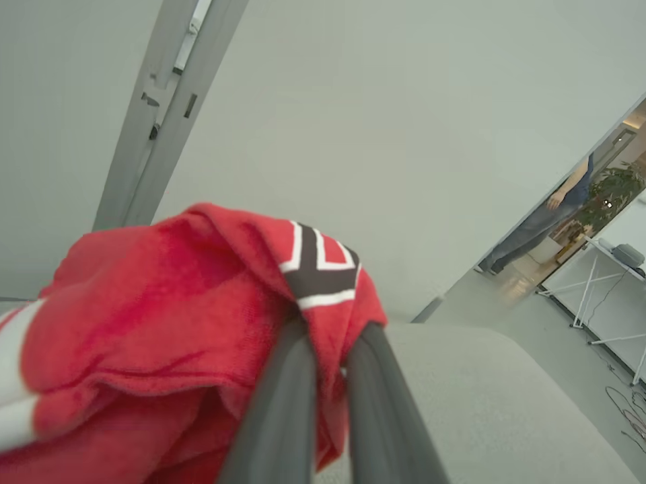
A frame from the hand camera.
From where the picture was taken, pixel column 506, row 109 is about 69 cm away.
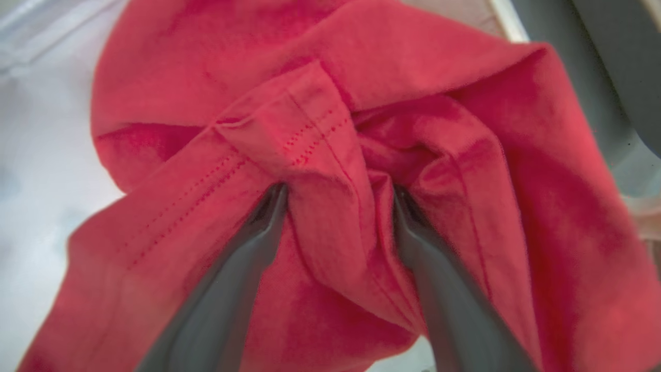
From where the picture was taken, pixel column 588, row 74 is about 25 cm away.
